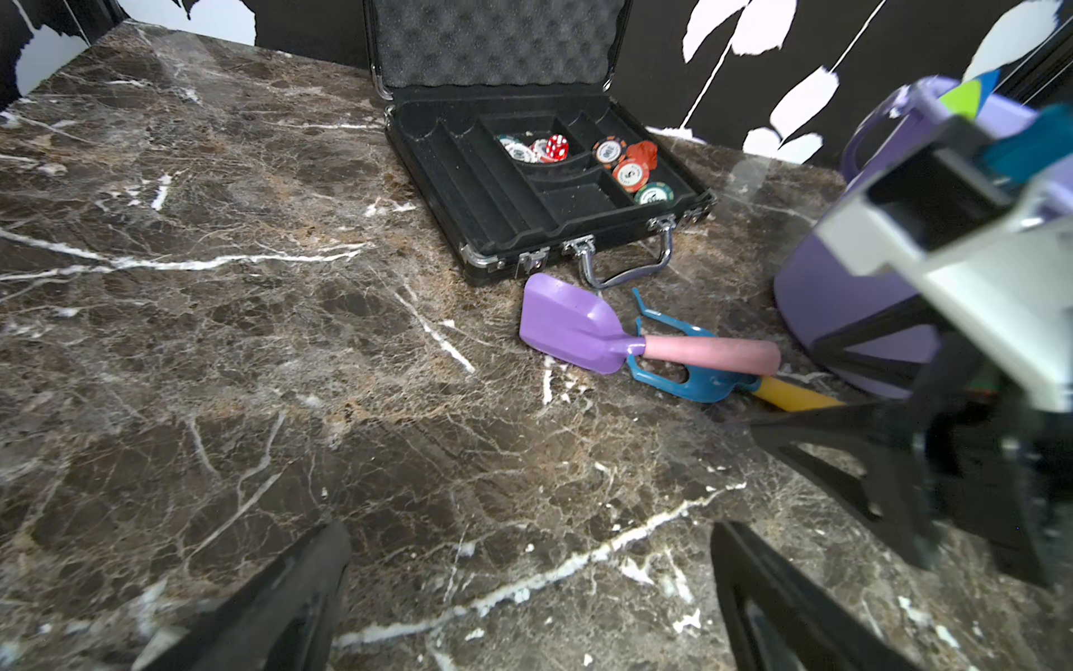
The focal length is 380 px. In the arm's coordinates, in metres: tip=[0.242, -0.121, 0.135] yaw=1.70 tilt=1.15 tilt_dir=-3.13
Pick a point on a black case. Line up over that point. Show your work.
Black case: pixel (482, 68)
Spot straight below the gripper: (467, 590)
Offset right in the picture ~ -0.031 m, after correcting for the viewing angle (in raw pixels, the point is right of the landing spot)
Offset up in the picture ~ 0.426 m
Picture right, in the arm's axes = (cos(yaw), sin(yaw)) = (cos(1.70), sin(1.70)) = (-0.129, 0.992)
Picture up, in the arm's axes = (-sin(yaw), cos(yaw)) = (-0.992, -0.129)
Move = offset right * picture right + offset up * picture up = -0.031 * (-0.129, 0.992) + 0.426 * (-0.992, -0.129) = (-0.419, -0.086) m
New position = tip + move = (0.242, -0.121) + (-0.419, -0.086) = (-0.177, -0.207) m
Length of the move = sqrt((-0.419)**2 + (-0.086)**2) = 0.428 m
Already lined up (within 0.02 m)? 0.428 >= 0.02, so no
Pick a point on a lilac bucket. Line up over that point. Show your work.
Lilac bucket: pixel (821, 299)
Spot straight below the gripper: (467, 590)
Offset right in the picture ~ 0.283 m
Offset up in the picture ~ 0.199 m
Picture right, in the arm's axes = (cos(yaw), sin(yaw)) = (cos(1.70), sin(1.70)) = (-0.129, 0.992)
Picture up, in the arm's axes = (-sin(yaw), cos(yaw)) = (-0.992, -0.129)
Move = offset right * picture right + offset up * picture up = 0.283 * (-0.129, 0.992) + 0.199 * (-0.992, -0.129) = (-0.234, 0.255) m
New position = tip + move = (0.242, -0.121) + (-0.234, 0.255) = (0.008, 0.134) m
Length of the move = sqrt((-0.234)**2 + 0.255**2) = 0.346 m
Already lined up (within 0.02 m)? 0.346 >= 0.02, so no
